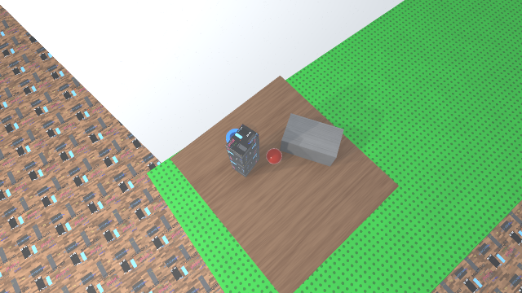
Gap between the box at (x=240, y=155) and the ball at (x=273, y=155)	17 millimetres
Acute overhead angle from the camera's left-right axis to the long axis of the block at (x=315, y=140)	19°
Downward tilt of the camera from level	69°
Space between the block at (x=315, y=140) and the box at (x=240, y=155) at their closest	58 millimetres
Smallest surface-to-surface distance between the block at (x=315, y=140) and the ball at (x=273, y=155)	8 millimetres
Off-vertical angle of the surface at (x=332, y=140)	90°
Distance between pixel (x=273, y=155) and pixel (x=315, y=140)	107 millimetres
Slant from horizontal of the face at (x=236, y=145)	0°
